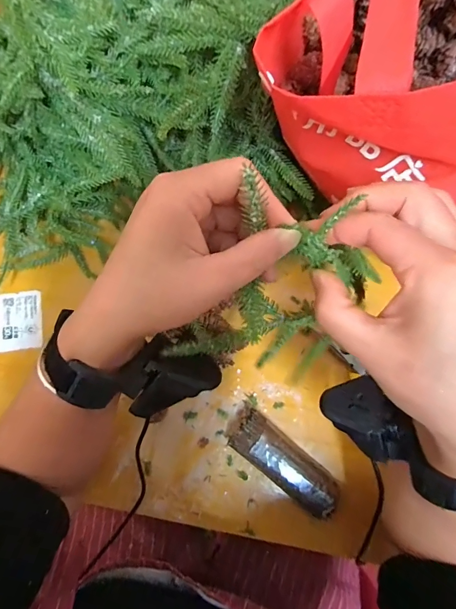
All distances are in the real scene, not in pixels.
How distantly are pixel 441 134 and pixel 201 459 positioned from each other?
0.32 m

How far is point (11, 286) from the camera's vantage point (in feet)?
1.28

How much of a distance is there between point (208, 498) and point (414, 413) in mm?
248

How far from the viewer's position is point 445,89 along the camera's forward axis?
172 mm

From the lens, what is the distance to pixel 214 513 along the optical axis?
0.35 meters

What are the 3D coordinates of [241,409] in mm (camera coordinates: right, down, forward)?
(13, 103, 366)

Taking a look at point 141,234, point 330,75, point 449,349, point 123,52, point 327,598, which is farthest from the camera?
point 327,598

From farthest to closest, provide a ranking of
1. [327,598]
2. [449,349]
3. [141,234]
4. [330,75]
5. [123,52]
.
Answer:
[327,598]
[123,52]
[330,75]
[141,234]
[449,349]

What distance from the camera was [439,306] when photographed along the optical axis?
15.2 cm

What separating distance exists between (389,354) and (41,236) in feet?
1.05

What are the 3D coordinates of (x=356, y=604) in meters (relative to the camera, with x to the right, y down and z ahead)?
(0.135, 0.315, 0.393)

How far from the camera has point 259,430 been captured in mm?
339

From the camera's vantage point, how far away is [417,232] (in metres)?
0.16

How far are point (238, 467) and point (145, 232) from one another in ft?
0.88

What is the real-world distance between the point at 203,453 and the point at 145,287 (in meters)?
0.23

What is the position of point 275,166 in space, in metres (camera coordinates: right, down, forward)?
(0.041, -0.119, 0.322)

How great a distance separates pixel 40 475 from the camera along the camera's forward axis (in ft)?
0.87

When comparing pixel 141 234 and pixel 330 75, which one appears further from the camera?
pixel 330 75

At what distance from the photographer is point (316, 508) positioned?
0.33m

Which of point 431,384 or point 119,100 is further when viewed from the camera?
point 119,100

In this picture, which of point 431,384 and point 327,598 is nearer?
point 431,384

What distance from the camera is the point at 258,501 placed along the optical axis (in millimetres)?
352

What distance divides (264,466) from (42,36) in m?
0.37
